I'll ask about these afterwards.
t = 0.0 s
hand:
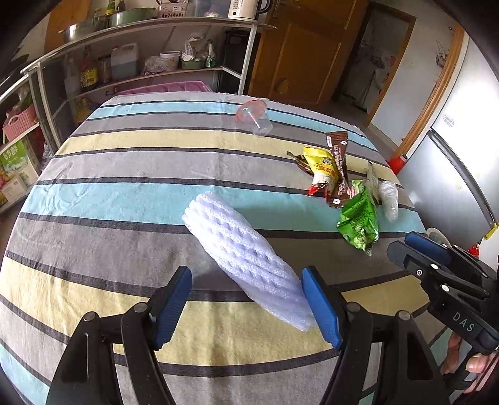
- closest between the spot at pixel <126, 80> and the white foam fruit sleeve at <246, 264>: white foam fruit sleeve at <246, 264>
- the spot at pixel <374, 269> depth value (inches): 6.2
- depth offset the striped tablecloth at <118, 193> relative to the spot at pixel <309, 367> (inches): 2.0
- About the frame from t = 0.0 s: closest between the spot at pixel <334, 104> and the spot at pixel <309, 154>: spot at pixel <309, 154>
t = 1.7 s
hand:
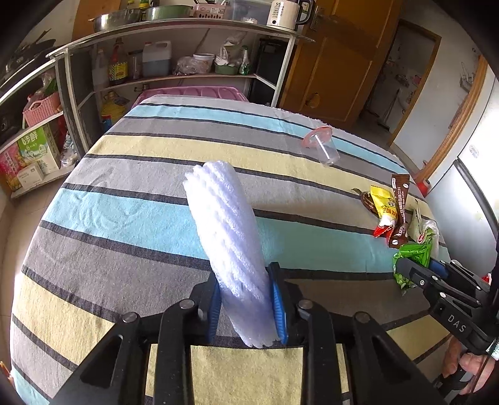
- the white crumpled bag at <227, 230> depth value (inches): 4.1
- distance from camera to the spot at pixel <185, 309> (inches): 2.9
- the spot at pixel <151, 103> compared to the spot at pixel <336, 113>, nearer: spot at pixel <151, 103>
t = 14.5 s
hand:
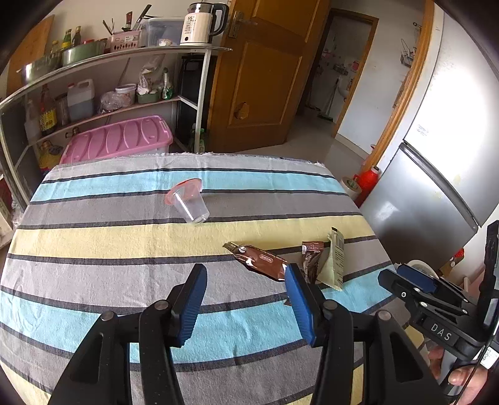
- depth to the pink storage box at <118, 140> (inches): 25.2
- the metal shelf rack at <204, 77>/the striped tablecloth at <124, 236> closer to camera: striped tablecloth
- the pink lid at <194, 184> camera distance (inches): 8.2
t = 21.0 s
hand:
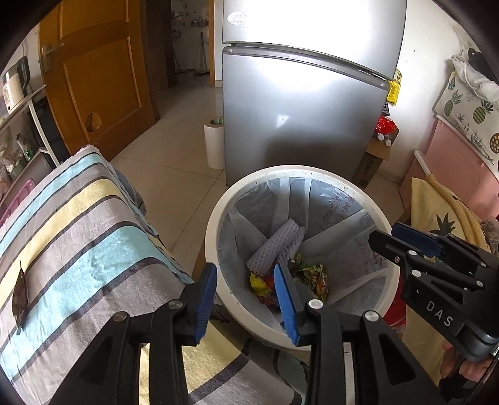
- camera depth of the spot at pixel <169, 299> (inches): 4.8
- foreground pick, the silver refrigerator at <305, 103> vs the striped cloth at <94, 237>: striped cloth
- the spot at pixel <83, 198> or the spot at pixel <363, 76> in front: spot at pixel <83, 198>
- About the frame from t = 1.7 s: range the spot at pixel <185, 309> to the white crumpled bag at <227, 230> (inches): 1.9
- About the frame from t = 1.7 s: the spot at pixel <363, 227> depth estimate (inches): 7.1
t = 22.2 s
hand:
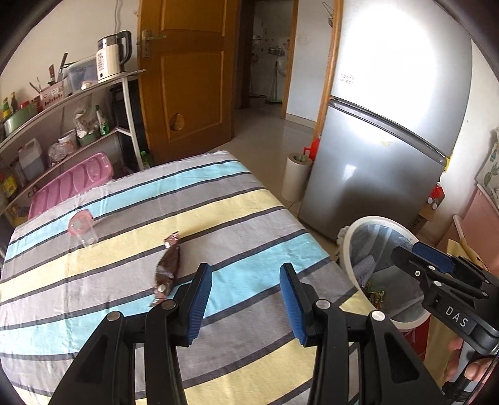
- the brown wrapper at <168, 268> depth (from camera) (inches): 7.3
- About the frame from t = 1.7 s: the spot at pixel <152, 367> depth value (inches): 3.2
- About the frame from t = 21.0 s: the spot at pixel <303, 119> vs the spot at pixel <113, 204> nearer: spot at pixel <113, 204>
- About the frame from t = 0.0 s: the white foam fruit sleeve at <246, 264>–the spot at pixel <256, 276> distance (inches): 0.4
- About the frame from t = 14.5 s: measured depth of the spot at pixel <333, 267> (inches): 7.6
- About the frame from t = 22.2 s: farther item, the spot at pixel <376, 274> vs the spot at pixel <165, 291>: spot at pixel <376, 274>
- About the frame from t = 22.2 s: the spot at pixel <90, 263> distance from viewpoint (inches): 7.2
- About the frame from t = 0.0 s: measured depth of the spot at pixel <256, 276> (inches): 4.5
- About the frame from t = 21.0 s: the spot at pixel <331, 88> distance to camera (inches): 15.1
